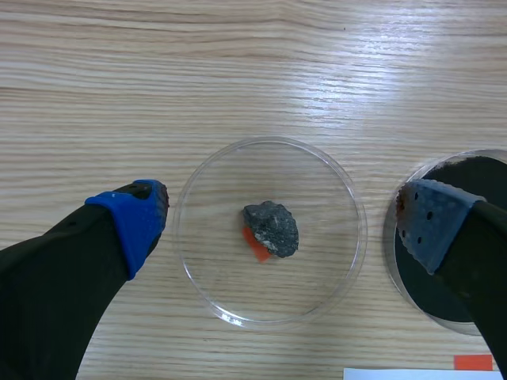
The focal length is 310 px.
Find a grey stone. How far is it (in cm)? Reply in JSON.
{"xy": [272, 228], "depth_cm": 14.2}
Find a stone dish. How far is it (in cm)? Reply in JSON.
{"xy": [348, 190], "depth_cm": 15.5}
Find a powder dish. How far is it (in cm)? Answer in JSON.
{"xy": [432, 297], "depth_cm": 15.4}
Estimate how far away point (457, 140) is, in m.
0.156
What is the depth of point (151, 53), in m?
0.154
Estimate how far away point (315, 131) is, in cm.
15.6
